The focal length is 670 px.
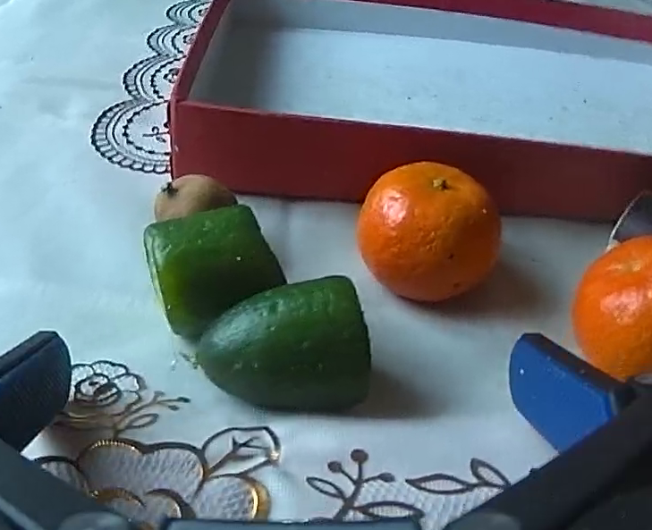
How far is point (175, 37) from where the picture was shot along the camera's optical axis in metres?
0.35

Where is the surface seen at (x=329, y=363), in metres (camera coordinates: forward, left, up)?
(0.152, -0.001, -0.023)

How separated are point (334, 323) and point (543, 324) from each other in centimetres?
8.1

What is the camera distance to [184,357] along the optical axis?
0.569 ft

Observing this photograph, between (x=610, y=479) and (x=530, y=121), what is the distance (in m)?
0.26

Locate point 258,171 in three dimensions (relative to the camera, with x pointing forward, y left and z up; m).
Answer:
(0.231, 0.024, 0.033)

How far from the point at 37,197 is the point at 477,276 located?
0.505 ft

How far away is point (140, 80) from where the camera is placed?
307 mm

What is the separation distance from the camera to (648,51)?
0.39 m

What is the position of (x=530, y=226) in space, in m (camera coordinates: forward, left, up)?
(0.240, -0.076, 0.013)

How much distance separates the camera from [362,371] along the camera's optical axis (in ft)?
0.51

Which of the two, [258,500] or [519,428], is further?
[519,428]

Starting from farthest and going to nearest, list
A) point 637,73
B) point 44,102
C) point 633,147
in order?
point 637,73 > point 633,147 > point 44,102

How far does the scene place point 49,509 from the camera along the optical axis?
0.218 ft

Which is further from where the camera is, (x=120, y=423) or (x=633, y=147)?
(x=633, y=147)

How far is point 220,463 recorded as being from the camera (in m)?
0.15

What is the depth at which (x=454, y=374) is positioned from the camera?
181mm

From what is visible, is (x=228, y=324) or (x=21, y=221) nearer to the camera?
(x=228, y=324)

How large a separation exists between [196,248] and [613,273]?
0.11 m

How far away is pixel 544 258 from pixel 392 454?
10.4 cm

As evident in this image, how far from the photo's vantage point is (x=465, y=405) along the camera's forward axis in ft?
0.56

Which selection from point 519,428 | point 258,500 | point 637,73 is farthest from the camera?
point 637,73

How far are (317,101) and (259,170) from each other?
0.08 metres
